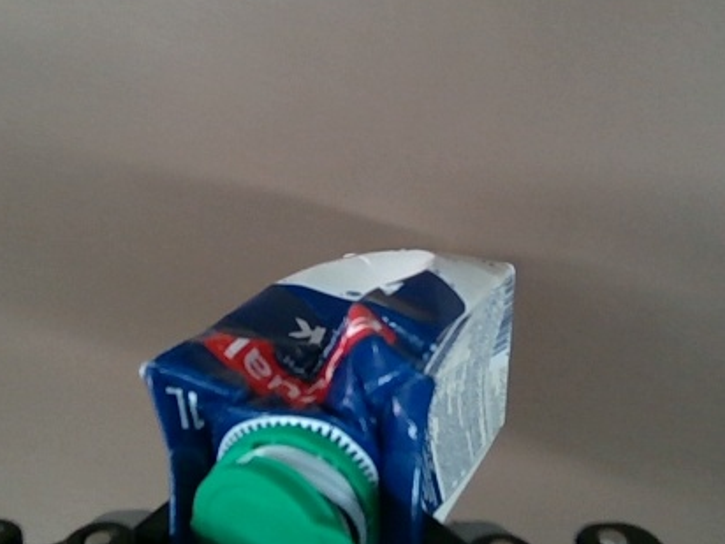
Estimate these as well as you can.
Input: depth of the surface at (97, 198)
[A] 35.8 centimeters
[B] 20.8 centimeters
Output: A
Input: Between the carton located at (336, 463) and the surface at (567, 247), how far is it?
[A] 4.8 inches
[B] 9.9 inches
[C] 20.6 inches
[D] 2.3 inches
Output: B
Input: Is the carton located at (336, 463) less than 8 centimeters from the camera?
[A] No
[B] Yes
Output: A
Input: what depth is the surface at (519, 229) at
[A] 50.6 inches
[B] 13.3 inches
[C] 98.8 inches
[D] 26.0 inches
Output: B
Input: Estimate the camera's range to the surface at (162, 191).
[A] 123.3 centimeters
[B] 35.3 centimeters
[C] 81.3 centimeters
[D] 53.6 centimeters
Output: B
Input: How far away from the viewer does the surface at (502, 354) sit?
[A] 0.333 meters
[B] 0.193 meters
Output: A
